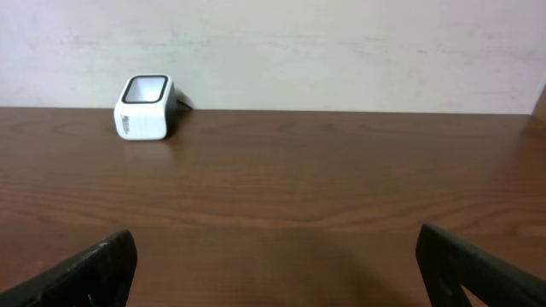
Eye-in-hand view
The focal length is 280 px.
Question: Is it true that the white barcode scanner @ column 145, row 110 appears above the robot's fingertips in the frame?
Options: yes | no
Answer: yes

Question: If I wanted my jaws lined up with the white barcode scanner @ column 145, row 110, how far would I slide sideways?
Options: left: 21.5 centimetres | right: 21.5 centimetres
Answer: left: 21.5 centimetres

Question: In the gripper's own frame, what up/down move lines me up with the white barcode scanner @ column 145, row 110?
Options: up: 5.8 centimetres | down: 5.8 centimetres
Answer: down: 5.8 centimetres

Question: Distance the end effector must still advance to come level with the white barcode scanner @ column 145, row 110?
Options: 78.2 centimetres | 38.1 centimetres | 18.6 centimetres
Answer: 38.1 centimetres

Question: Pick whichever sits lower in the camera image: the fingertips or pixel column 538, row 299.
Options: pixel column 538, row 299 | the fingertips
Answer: pixel column 538, row 299

